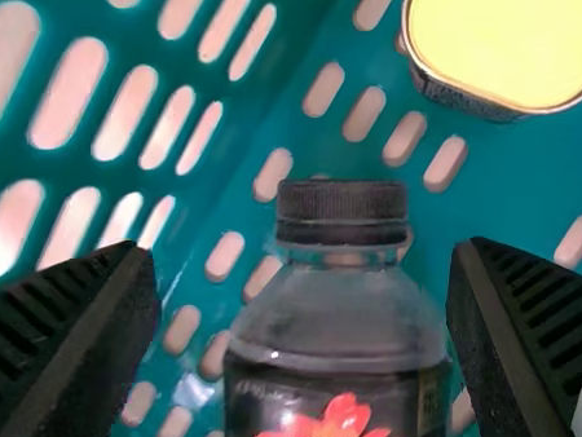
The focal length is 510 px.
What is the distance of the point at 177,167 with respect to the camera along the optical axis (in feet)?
0.525

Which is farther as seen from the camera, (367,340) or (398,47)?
(398,47)

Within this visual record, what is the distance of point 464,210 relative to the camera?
0.183 m

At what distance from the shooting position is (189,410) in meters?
0.209

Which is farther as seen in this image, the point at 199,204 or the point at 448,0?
the point at 199,204

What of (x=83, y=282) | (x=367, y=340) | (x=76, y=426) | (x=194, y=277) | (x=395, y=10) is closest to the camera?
(x=76, y=426)

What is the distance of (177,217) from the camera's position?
0.179 metres

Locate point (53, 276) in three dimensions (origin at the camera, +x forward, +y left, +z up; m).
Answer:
(0.106, 0.047, -0.012)

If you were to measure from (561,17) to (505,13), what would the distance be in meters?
0.015

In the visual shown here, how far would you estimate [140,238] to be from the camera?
0.166 metres

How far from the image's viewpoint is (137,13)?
0.366 feet

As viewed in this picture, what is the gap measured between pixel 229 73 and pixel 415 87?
70 mm

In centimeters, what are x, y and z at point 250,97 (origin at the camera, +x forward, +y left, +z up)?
(17.3, 1.4, 4.1)

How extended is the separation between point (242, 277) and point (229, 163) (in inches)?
1.77

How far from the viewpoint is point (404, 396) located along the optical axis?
0.409 ft

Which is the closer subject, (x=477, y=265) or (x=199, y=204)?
(x=477, y=265)

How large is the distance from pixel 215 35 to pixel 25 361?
9.3 cm

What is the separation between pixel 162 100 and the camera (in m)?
0.135

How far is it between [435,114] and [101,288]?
0.130 metres

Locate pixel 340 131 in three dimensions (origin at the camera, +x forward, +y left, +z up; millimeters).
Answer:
(188, -19, 33)

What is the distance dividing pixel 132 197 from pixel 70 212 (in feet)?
0.069

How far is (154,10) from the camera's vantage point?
0.115 meters

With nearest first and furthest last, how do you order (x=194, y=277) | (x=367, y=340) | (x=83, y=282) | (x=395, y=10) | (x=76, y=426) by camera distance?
(x=76, y=426) < (x=83, y=282) < (x=367, y=340) < (x=395, y=10) < (x=194, y=277)
